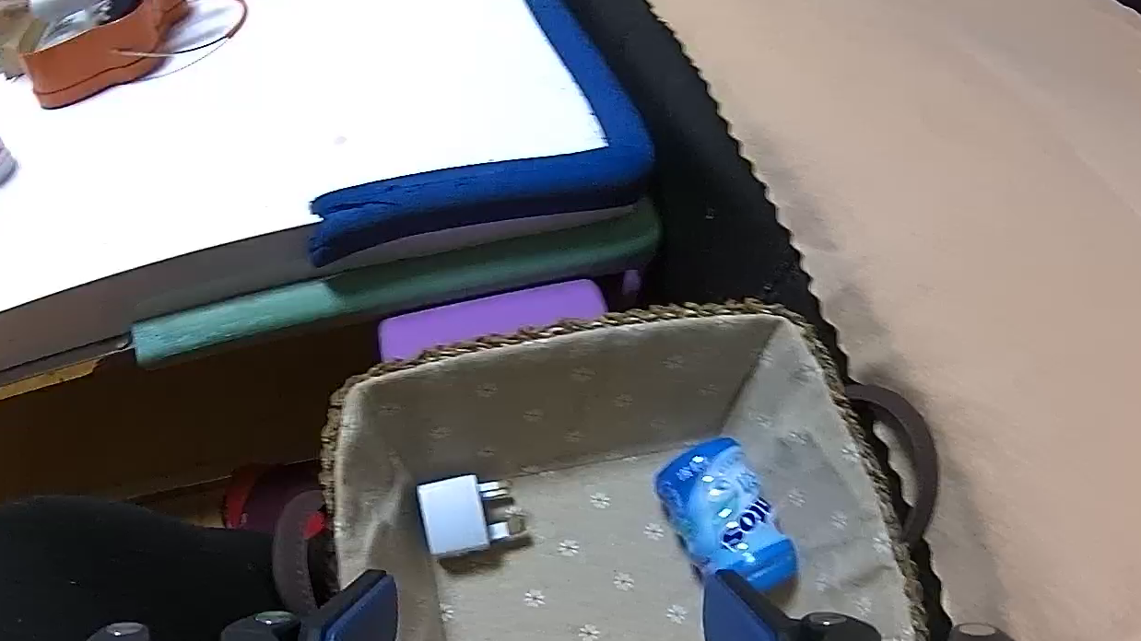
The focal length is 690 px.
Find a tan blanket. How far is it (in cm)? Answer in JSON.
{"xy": [1028, 194], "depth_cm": 29.4}
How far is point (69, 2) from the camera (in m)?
0.376
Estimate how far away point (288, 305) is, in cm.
38.7
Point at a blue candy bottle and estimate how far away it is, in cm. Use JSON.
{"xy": [711, 494], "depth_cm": 30.9}
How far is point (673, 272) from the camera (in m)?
0.435
